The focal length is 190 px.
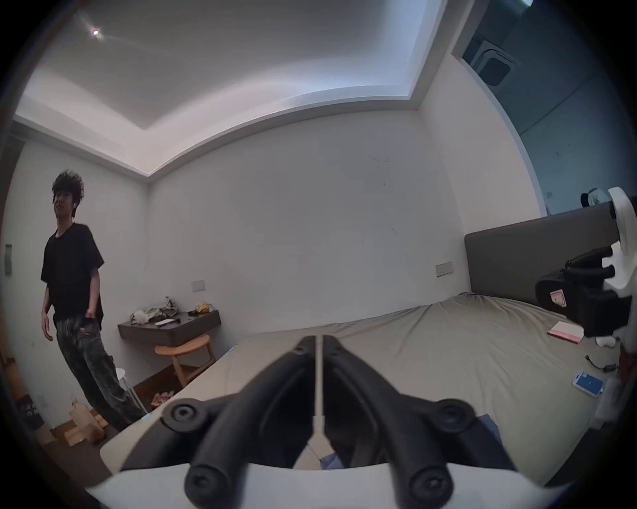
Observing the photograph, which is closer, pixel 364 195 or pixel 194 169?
pixel 364 195

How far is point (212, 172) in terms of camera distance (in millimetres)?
1561

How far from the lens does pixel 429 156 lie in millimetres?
1388

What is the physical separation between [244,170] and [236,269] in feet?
2.96

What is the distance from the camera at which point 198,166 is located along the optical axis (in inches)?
62.33

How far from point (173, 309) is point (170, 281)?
0.36m

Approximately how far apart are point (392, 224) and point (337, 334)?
0.93 m

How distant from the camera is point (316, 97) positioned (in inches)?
55.09

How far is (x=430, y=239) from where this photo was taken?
1372 mm

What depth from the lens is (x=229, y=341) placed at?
1.50 metres

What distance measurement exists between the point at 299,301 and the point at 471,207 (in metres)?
1.62

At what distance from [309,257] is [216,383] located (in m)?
1.07

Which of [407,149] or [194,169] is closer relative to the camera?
[407,149]

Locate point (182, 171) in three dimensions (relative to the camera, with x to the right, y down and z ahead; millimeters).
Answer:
(-1506, -928, 1604)

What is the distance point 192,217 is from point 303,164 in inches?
46.91

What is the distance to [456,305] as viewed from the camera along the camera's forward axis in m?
1.14

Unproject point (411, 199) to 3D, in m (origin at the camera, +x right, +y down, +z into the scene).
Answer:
(0.765, -0.458, 1.396)

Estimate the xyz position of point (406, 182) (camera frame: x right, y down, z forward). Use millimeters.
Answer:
(737, -615, 1403)

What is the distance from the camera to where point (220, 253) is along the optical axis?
5.007ft

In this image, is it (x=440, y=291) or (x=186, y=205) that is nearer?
(x=440, y=291)

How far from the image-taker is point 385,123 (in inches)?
56.35
